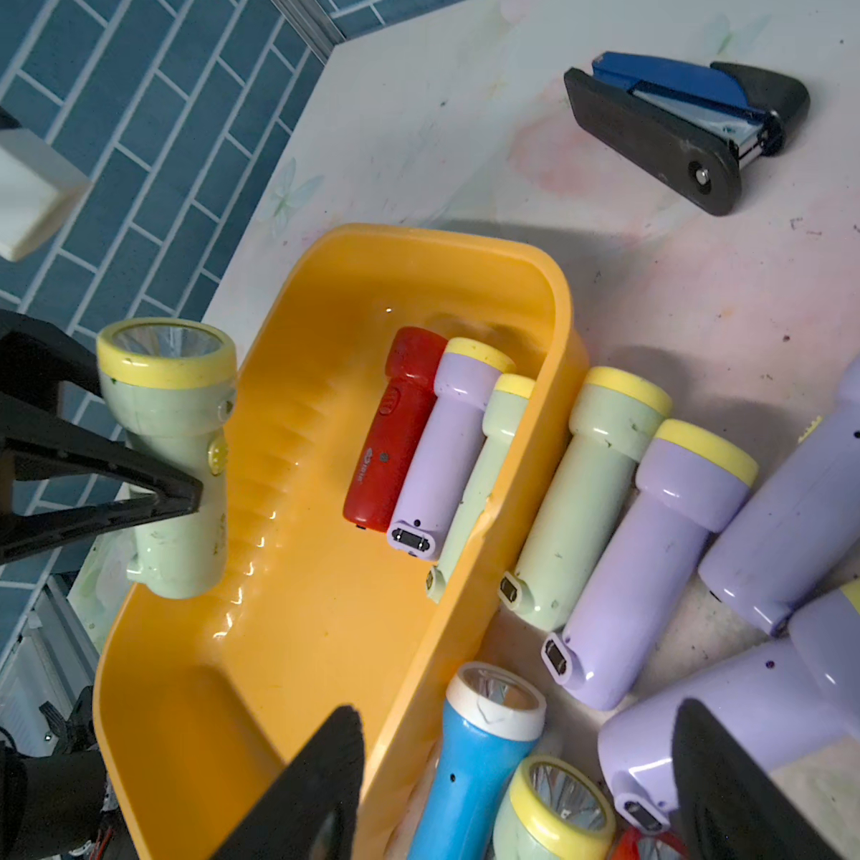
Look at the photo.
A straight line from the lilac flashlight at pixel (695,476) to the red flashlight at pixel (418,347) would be 7.1 inches long.
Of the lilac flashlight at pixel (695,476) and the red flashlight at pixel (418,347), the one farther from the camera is the red flashlight.
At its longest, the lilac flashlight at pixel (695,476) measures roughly 4.7 inches.
